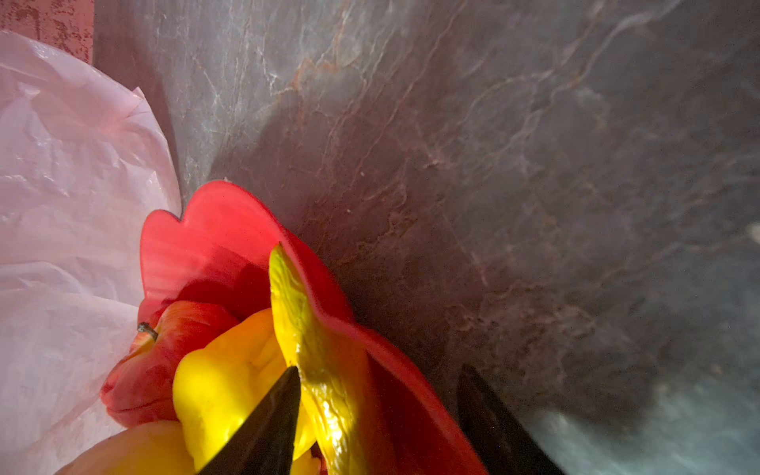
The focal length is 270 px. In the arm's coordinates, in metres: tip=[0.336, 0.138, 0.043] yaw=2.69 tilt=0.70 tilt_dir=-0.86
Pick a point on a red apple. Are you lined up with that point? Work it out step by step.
Red apple: pixel (135, 391)
Where the gripper would land, going straight down: (372, 383)
Gap right in the picture: about -0.121 m
Gap up in the picture: about -0.035 m
Picture right, in the arm's axes = (cos(yaw), sin(yaw)) = (cos(2.69), sin(2.69)) = (-0.900, 0.436)
Picture up, in the arm's axes = (-sin(yaw), cos(yaw)) = (-0.436, -0.900)
Move = gap right * picture right + gap up * picture up = -0.121 * (-0.900, 0.436) + (-0.035) * (-0.436, -0.900) = (0.124, -0.021) m
New position = tip + move = (0.336, 0.138) + (0.124, -0.021) = (0.460, 0.117) m
Distance to move = sqrt(0.124^2 + (-0.021)^2) = 0.126 m
Lined up (within 0.02 m)? 0.126 >= 0.02, so no
